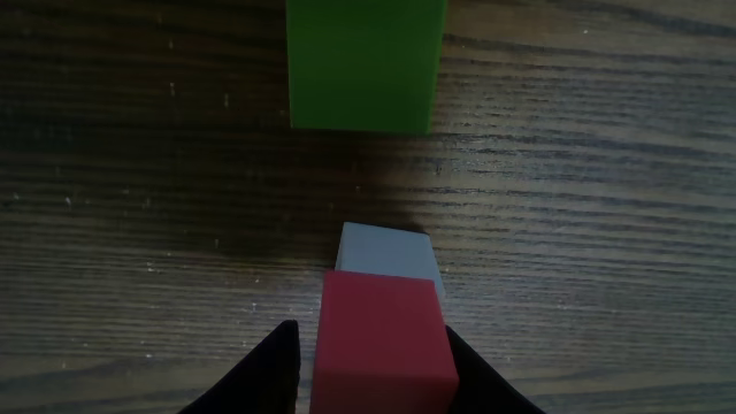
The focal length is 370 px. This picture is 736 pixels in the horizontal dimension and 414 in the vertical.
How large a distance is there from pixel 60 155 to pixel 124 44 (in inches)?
1.46

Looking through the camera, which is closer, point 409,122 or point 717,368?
point 409,122

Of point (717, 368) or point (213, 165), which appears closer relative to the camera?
point (213, 165)

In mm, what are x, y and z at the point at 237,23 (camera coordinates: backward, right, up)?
(-84, -28, 42)

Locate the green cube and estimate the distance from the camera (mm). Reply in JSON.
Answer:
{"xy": [365, 62], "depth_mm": 62}

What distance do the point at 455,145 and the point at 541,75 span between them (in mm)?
26

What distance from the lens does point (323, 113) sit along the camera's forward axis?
0.07 m

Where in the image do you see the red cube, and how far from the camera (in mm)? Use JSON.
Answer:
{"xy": [380, 350], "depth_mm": 68}

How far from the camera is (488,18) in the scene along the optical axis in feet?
0.28

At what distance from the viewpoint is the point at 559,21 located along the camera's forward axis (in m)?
0.08

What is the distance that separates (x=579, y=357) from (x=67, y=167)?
0.18 meters

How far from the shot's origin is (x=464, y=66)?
89 mm

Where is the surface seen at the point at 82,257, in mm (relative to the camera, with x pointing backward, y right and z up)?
(-114, -85, -15)

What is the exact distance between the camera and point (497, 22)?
84 millimetres

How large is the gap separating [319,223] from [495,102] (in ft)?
0.19

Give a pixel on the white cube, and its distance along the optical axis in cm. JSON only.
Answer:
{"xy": [390, 253], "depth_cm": 10.0}

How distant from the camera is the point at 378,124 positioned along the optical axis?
0.07 m

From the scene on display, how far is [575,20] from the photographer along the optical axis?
84 millimetres

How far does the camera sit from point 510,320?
0.13 m

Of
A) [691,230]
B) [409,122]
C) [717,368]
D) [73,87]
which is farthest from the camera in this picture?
[717,368]
